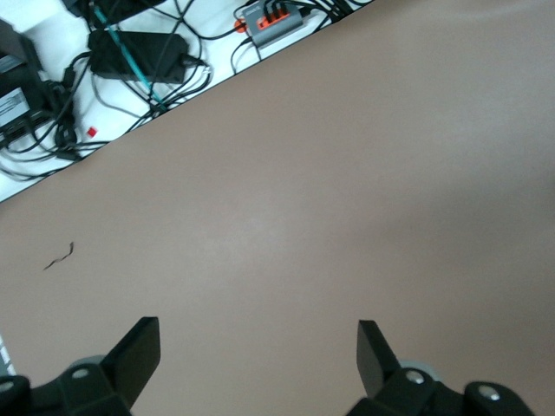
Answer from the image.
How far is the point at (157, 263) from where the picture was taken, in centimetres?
65.2

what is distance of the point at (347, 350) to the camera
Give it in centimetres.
59.4

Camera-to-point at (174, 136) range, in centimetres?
64.5

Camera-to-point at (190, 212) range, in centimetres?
64.1

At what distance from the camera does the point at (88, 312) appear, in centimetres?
67.4

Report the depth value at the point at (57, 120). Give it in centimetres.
66.6

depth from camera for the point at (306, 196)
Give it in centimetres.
60.6

